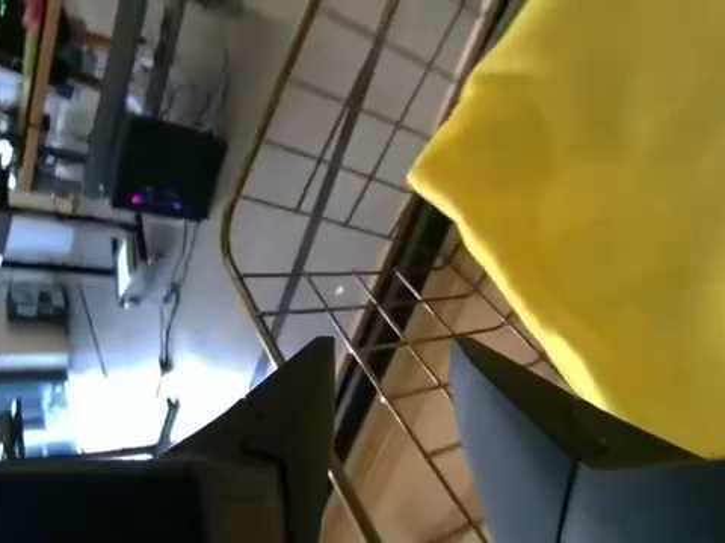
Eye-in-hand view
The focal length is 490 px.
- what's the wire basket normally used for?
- holding or storing items
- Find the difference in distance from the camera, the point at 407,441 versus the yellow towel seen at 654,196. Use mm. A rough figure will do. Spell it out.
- One hundred twenty-three millimetres
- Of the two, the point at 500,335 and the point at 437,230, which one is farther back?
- The point at 437,230
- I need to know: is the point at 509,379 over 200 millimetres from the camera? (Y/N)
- N
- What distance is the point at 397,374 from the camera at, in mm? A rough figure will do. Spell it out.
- Three hundred sixteen millimetres
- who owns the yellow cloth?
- can't tell from the photo
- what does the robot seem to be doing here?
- handling a yellow cloth at a wire basket
